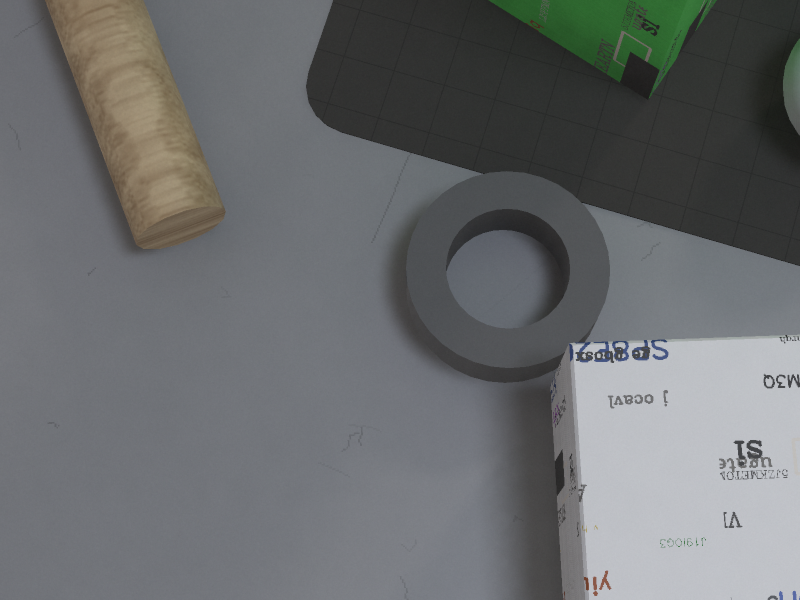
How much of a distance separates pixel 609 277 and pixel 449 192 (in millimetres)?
47

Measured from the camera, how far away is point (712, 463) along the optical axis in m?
0.369

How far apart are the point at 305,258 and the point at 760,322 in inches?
4.85

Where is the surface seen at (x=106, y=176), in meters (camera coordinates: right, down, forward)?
(-0.080, -0.034, 0.443)

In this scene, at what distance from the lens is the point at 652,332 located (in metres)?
0.432

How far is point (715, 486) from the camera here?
1.207 ft

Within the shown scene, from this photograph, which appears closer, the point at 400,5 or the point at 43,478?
the point at 43,478

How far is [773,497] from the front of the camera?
36.7 cm

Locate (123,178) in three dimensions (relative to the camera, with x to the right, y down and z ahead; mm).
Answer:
(-72, -32, 420)

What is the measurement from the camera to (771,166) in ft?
1.451

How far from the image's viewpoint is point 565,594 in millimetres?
406

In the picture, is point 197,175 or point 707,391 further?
point 197,175

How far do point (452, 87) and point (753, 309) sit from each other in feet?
0.335

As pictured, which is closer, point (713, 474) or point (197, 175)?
point (713, 474)

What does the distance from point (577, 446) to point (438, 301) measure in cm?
6.3

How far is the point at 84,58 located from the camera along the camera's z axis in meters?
0.427

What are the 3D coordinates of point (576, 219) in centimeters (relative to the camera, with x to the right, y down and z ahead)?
(4.6, -2.1, 42.0)

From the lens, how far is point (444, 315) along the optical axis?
41.3cm

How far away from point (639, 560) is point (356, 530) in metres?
0.085

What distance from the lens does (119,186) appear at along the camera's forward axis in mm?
422

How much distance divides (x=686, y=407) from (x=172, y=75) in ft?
0.544

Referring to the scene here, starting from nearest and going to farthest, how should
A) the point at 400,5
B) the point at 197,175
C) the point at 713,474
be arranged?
the point at 713,474
the point at 197,175
the point at 400,5

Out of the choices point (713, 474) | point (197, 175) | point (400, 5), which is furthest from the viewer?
point (400, 5)
